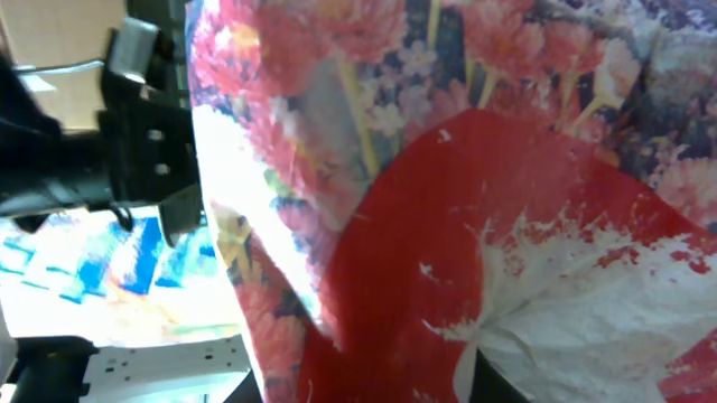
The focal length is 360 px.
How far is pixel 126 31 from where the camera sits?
25.3 centimetres

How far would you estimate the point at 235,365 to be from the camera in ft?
1.473

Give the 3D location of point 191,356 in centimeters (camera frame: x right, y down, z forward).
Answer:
(-20.3, 19.4, 44.6)

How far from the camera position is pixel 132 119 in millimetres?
218

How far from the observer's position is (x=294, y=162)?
8.1cm

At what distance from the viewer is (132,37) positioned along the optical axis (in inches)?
10.03

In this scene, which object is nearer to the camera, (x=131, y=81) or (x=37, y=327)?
(x=131, y=81)

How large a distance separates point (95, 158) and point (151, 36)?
9.5 centimetres

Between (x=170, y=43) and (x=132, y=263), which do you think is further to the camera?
(x=132, y=263)

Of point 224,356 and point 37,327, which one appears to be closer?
point 224,356

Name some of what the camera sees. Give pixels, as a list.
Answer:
- packet (471, 191)

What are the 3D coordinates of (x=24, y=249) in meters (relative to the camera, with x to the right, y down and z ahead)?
(-0.831, 0.123, 0.903)

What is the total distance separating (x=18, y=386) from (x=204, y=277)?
2.173 feet

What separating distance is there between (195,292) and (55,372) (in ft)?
2.162

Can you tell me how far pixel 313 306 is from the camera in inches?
2.87

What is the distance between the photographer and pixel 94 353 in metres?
0.423

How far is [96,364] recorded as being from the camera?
0.413 metres

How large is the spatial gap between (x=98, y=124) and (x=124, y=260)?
2.900 feet
